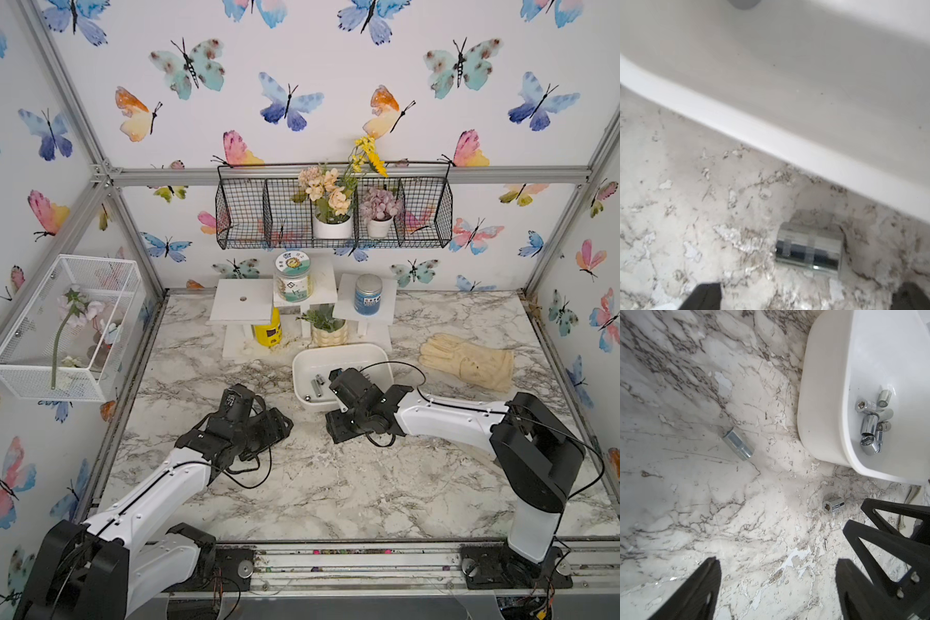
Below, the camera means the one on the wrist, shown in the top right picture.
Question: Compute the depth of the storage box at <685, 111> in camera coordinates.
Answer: ~6.9cm

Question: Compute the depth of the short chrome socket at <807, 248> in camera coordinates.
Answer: ~11.6cm

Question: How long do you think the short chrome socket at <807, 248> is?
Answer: ~2.5cm

